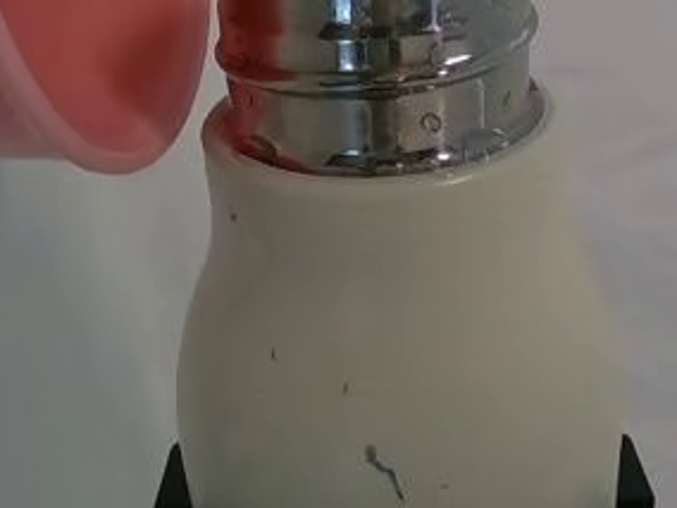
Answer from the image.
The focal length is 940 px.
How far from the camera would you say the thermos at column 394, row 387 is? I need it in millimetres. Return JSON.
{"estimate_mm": 122}
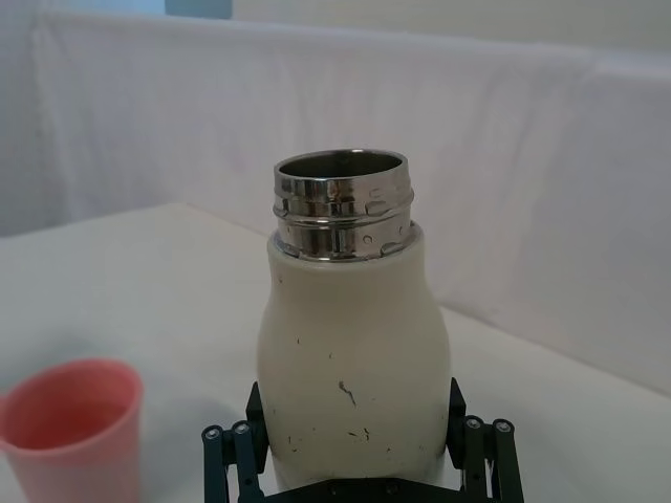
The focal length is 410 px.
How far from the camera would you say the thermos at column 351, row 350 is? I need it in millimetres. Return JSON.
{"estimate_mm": 120}
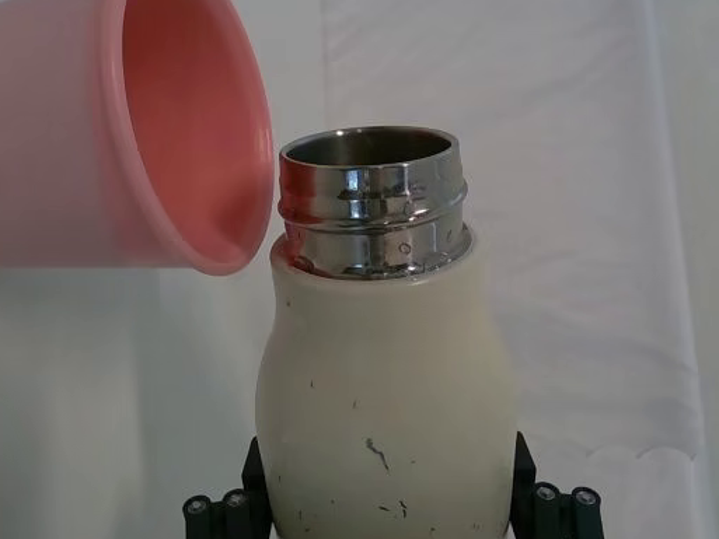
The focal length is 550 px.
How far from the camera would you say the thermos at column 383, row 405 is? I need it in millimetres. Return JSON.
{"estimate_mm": 120}
